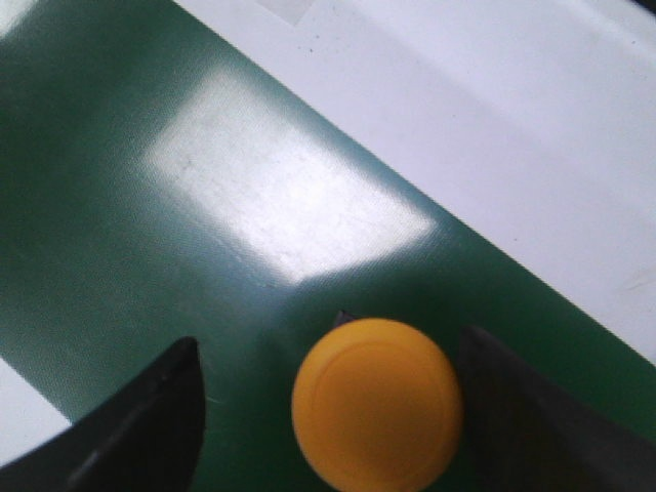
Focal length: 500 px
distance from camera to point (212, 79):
20.3 cm
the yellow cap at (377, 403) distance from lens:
10.8 cm
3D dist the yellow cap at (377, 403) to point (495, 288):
9.3 cm
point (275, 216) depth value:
19.3 cm
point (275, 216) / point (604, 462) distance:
14.4 cm
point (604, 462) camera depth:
6.4 cm
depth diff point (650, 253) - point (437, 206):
6.4 cm
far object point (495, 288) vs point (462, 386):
point (495, 288)
